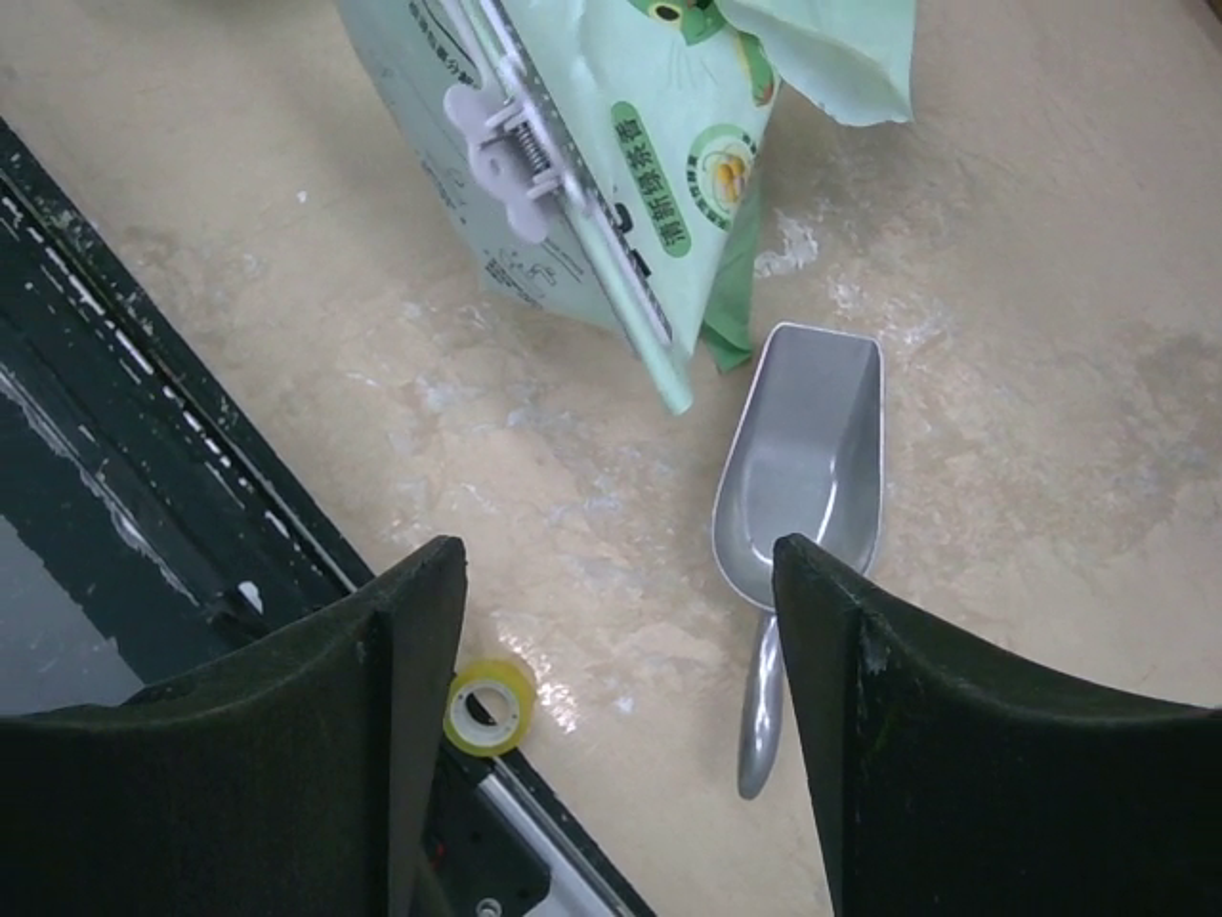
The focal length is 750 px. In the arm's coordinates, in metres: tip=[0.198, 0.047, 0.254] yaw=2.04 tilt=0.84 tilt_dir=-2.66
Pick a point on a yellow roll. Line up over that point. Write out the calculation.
Yellow roll: pixel (506, 679)
Where the gripper would land: (628, 474)
Offset right in the image: about -0.064 m
Offset up in the image: about -0.107 m
Image right, in the arm's axes = (cos(yaw), sin(yaw)) = (cos(2.04), sin(2.04)) = (-0.452, 0.892)
Image up, in the arm's axes = (-sin(yaw), cos(yaw)) = (-0.892, -0.452)
Move = offset right * image right + offset up * image up = -0.064 * (-0.452, 0.892) + (-0.107) * (-0.892, -0.452) = (0.124, -0.009) m
New position = tip + move = (0.198, 0.047) + (0.124, -0.009) = (0.322, 0.038) m
Length of the move = sqrt(0.124^2 + (-0.009)^2) = 0.124 m
Lined up before moving (within 0.02 m)? 0.124 >= 0.02, so no
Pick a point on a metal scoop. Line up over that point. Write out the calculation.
Metal scoop: pixel (804, 467)
Where the gripper would land: (628, 474)
Offset right in the image: about 0.092 m
Offset up in the image: about 0.004 m
Image right, in the arm's axes = (cos(yaw), sin(yaw)) = (cos(2.04), sin(2.04)) = (-0.452, 0.892)
Image up, in the arm's axes = (-sin(yaw), cos(yaw)) = (-0.892, -0.452)
Move = offset right * image right + offset up * image up = 0.092 * (-0.452, 0.892) + 0.004 * (-0.892, -0.452) = (-0.045, 0.080) m
New position = tip + move = (0.198, 0.047) + (-0.045, 0.080) = (0.153, 0.127) m
Length of the move = sqrt((-0.045)^2 + 0.080^2) = 0.092 m
Lined up before moving (within 0.02 m)? 0.092 >= 0.02, so no
